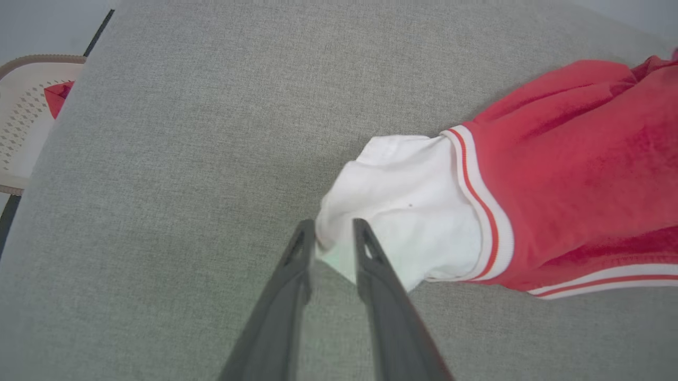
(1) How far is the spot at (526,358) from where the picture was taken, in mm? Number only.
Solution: 175
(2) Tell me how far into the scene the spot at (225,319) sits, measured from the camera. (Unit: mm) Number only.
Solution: 172
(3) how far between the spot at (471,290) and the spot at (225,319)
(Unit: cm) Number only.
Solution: 17
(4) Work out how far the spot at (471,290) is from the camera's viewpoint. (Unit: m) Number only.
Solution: 0.18
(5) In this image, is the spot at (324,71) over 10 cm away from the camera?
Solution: Yes
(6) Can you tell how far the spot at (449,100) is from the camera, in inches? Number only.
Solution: 9
